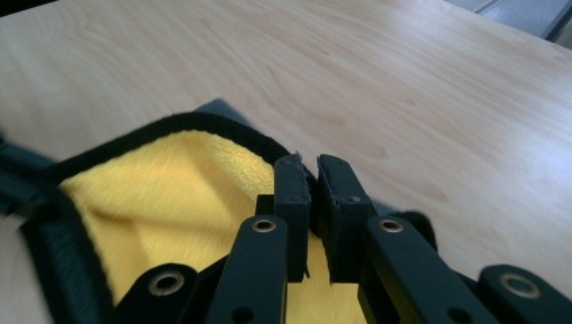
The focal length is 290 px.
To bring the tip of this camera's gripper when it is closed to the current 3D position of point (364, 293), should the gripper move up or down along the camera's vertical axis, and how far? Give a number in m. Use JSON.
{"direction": "down", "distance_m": 0.026}

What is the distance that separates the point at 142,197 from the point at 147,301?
141mm

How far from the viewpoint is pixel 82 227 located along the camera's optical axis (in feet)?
0.518

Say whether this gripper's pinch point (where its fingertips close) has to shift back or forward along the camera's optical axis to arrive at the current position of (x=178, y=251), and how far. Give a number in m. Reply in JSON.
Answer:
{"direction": "forward", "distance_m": 0.056}

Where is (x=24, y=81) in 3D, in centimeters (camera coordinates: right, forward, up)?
(-24.3, 27.2, 7.5)

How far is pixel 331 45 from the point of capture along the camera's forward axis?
0.994 feet

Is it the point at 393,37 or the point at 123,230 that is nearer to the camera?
the point at 123,230

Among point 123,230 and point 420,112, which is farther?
point 420,112

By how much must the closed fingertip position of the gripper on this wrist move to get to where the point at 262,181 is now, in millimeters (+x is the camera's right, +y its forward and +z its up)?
(-22, 53, -5)

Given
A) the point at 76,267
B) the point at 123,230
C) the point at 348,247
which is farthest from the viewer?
the point at 123,230

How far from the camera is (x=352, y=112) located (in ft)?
0.799

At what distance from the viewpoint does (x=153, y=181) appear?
0.180 m

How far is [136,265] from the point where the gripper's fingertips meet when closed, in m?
0.119

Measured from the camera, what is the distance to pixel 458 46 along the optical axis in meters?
0.300

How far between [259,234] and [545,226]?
8.15 inches

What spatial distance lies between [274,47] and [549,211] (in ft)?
0.855

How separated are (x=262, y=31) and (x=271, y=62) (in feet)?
0.188

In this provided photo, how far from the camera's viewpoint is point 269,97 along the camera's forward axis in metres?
0.255

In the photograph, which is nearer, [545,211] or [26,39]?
[545,211]

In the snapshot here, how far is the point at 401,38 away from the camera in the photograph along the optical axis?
1.017 ft

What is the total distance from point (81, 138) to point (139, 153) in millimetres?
89

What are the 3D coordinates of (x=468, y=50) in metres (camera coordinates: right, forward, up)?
(0.187, 0.297, 0.113)

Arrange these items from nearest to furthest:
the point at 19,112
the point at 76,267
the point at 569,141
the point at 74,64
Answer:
the point at 76,267
the point at 569,141
the point at 19,112
the point at 74,64

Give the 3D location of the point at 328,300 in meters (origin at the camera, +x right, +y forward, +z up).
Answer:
(0.020, 0.134, -0.064)

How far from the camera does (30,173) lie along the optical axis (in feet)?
0.524

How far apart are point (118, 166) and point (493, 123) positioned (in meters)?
0.278

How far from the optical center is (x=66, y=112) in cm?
24.7
